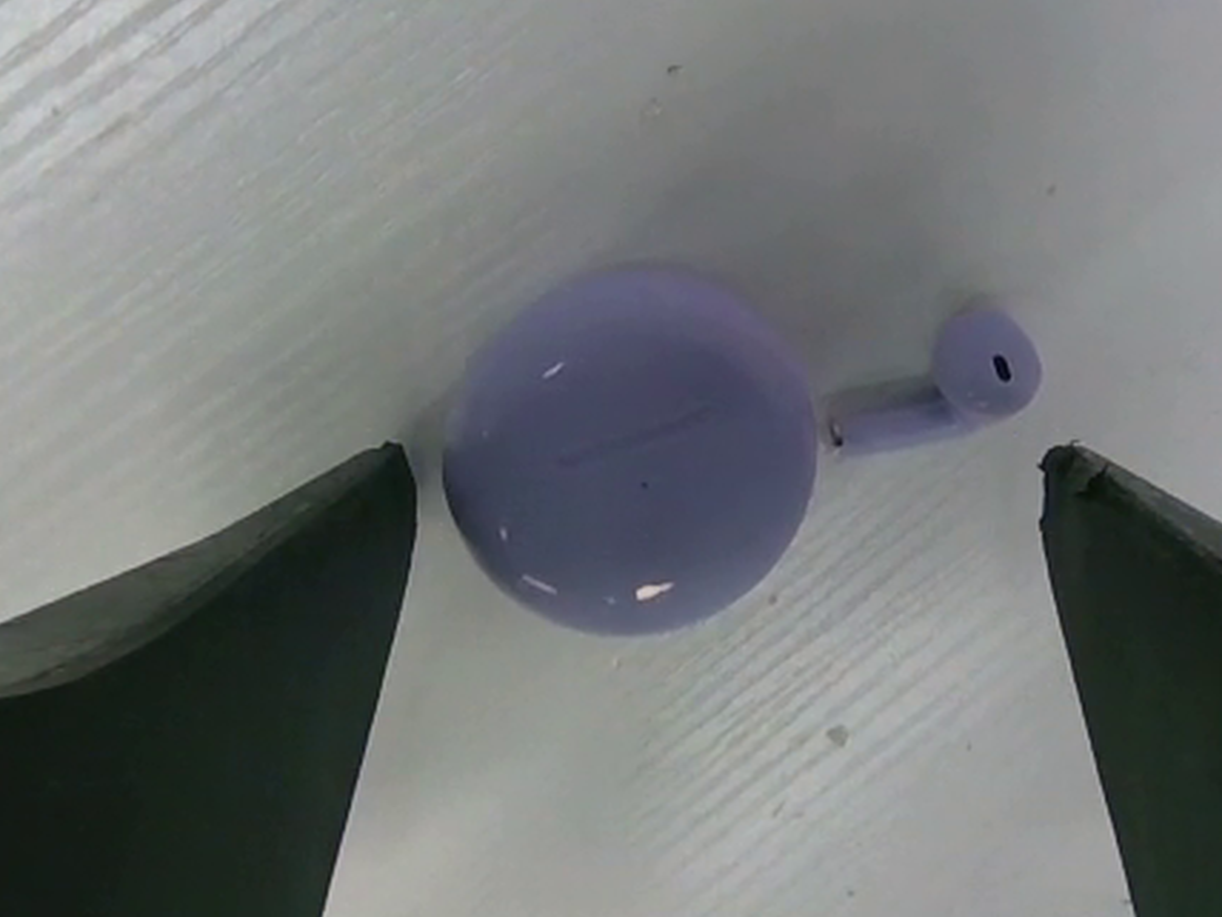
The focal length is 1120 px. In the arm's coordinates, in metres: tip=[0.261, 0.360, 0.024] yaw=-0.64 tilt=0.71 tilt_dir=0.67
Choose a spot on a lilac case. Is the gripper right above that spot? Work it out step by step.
Lilac case: pixel (635, 487)
Spot straight below the gripper: (725, 469)
Error right in the image ≈ -0.013 m
Error up in the image ≈ 0.001 m
Image right, in the arm's axes = (cos(yaw), sin(yaw)) = (cos(-0.64), sin(-0.64)) = (0.802, -0.597)
Image up, in the arm's axes = (-sin(yaw), cos(yaw)) = (0.597, 0.802)
Move = error right × image right + error up × image up = -0.013 × (0.802, -0.597) + 0.001 × (0.597, 0.802) = (-0.010, 0.009) m
New position = tip + move = (0.261, 0.360) + (-0.010, 0.009) = (0.251, 0.369) m
Distance to move = √((-0.010)² + 0.009²) = 0.013 m
Lined up (within 0.02 m)? 0.013 < 0.02, so yes
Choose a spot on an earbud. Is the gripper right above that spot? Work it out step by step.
Earbud: pixel (946, 384)
Spot straight below the gripper: (725, 469)
Error right in the image ≈ 0.033 m
Error up in the image ≈ 0.009 m
Image right, in the arm's axes = (cos(yaw), sin(yaw)) = (cos(-0.64), sin(-0.64)) = (0.802, -0.597)
Image up, in the arm's axes = (-sin(yaw), cos(yaw)) = (0.597, 0.802)
Move = error right × image right + error up × image up = 0.033 × (0.802, -0.597) + 0.009 × (0.597, 0.802) = (0.032, -0.012) m
New position = tip + move = (0.261, 0.360) + (0.032, -0.012) = (0.293, 0.348) m
Distance to move = √(0.032² + (-0.012)²) = 0.034 m
Lined up (within 0.02 m)? 0.034 ≥ 0.02, so no
